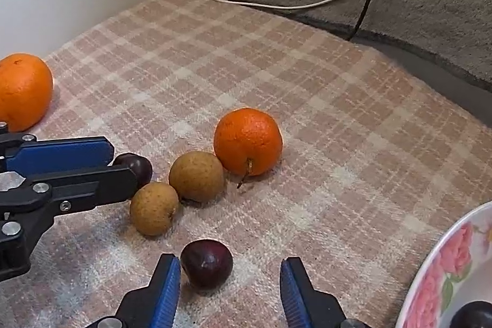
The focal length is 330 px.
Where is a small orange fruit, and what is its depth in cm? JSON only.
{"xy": [14, 93], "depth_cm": 19.8}
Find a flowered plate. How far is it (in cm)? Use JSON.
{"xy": [487, 258], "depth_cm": 11.6}
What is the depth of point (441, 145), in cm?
18.1
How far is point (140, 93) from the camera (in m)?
0.234
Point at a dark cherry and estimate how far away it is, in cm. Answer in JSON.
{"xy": [205, 260], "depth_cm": 13.8}
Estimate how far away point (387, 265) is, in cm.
14.2
